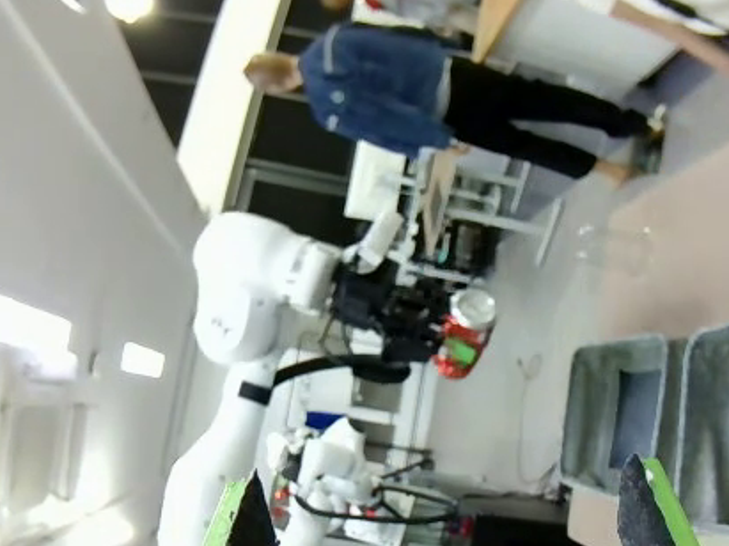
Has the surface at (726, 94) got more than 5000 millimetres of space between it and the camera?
nope
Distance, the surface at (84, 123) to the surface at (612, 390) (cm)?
266 centimetres
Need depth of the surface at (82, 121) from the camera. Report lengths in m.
2.80 metres
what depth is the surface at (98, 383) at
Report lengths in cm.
354 centimetres
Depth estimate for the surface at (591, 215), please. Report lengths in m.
3.37 metres
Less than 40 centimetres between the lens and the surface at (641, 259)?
nope
